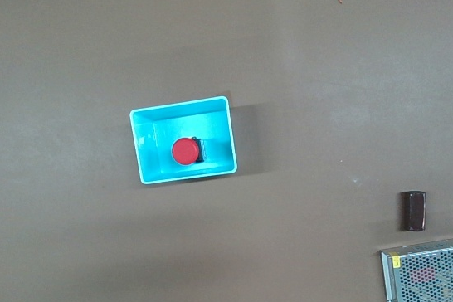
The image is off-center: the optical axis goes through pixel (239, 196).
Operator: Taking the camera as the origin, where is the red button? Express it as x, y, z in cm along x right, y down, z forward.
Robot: [-7.7, -6.4, 46.2]
